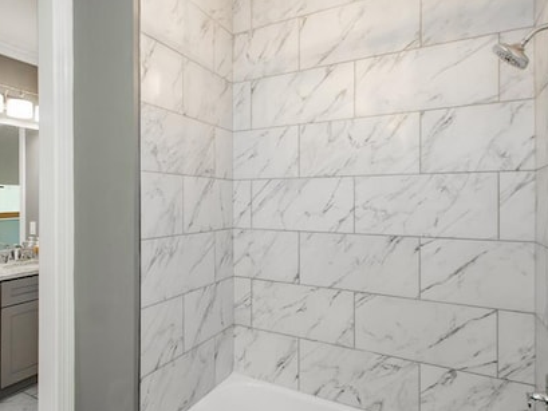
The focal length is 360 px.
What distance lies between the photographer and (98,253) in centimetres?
154

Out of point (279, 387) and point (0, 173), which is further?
point (0, 173)

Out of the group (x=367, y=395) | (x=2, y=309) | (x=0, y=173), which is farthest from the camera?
(x=0, y=173)

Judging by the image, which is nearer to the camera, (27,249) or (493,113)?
(493,113)

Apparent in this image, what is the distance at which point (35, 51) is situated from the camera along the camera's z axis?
3.04 metres

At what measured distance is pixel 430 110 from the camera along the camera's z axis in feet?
5.90

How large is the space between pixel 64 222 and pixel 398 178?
62.4 inches

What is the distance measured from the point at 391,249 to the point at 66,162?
5.24 ft

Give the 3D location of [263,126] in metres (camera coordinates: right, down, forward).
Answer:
(-0.08, -0.47, 2.15)

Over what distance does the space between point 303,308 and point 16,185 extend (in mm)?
2768

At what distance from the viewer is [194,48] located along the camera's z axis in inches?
73.5

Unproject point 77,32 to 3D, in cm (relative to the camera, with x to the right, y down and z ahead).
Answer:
(-91, -80, 155)

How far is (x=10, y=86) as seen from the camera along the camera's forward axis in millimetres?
2972

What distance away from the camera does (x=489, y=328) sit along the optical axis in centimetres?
173

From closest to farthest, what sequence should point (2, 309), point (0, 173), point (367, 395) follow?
1. point (367, 395)
2. point (2, 309)
3. point (0, 173)

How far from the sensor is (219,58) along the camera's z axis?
6.83 feet

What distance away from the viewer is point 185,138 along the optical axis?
179cm

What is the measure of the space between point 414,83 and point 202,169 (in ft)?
3.71

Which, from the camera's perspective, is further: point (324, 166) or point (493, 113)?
point (324, 166)

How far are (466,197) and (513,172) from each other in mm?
200

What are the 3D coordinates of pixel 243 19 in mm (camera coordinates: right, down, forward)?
(-201, -1150, 2200)

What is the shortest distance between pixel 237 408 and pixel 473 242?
147 centimetres

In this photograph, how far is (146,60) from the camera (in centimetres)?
153
